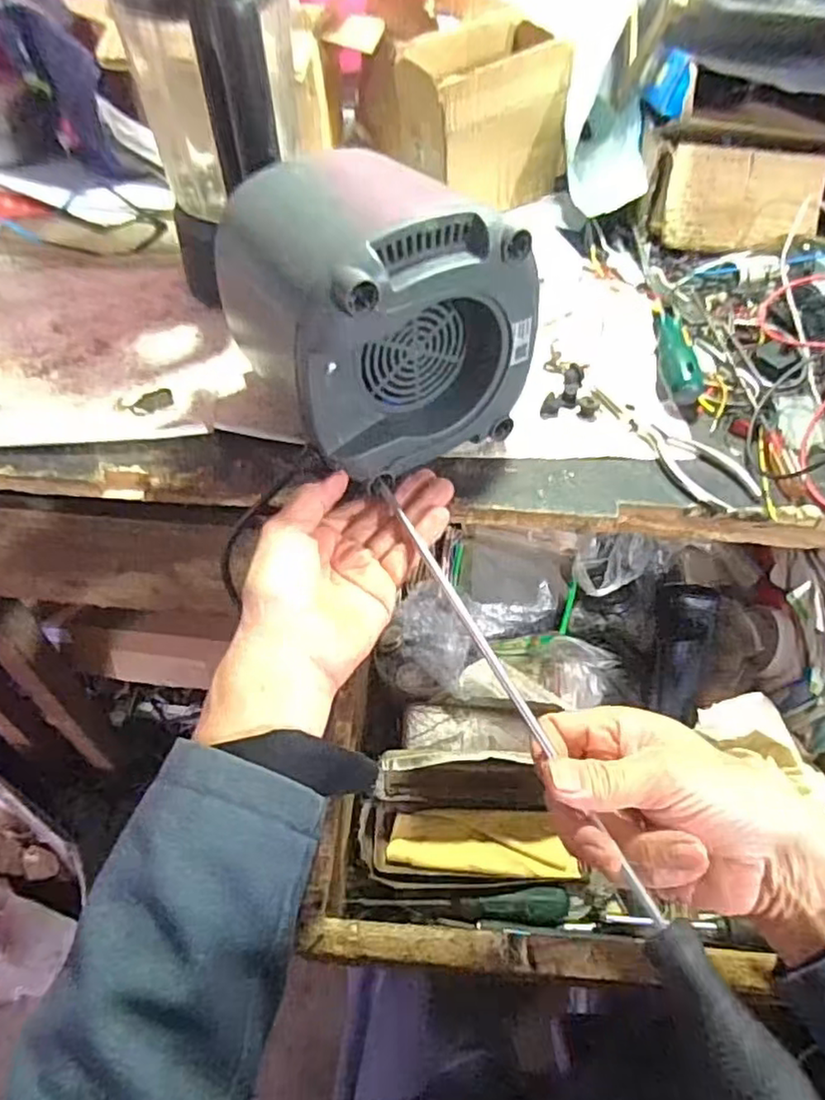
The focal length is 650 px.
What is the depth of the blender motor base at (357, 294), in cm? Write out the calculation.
Edge pixels: (368, 150), (368, 483)
Real size ≈ 21.8 cm
Size in pixels = 483 - 150 = 333 px
Distance from the camera = focal length · real size / size in pixels = 650 · 21.8 / 333 = 42.6 cm
